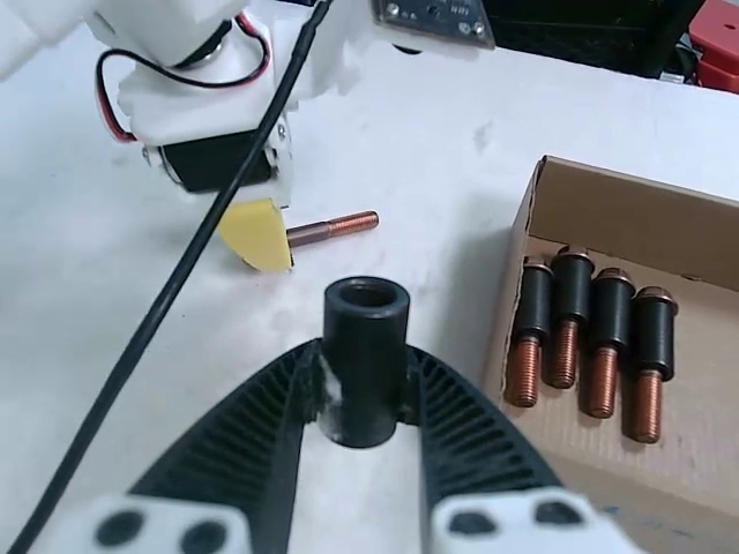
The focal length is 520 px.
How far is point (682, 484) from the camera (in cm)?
20.5
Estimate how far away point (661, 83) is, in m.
0.395
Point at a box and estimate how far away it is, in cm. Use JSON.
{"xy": [646, 212], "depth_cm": 25.1}
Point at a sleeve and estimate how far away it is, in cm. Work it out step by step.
Location: (364, 359)
Edges: (324, 361), (406, 363)
Span in the image = √((406 - 324)² + (363 - 361)²) = 82 px
Physical span ≈ 1.9 cm
Depth = focal length × physical span / span in the image = 520 × 1.9 / 82 = 12.0 cm
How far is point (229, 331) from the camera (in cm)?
23.5
